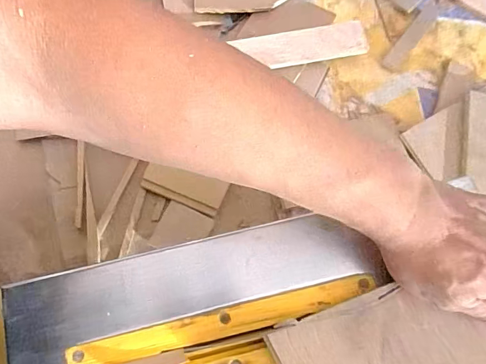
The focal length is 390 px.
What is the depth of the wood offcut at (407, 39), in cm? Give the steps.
Endpoints: (436, 3), (387, 69)
Actual span ≈ 14.4 cm
Apparent span = √((436 − 387)² + (69 − 3)²) = 82 px
Depth = focal length × actual span ÷ apparent span = 390 × 14.4 ÷ 82 = 68.5 cm
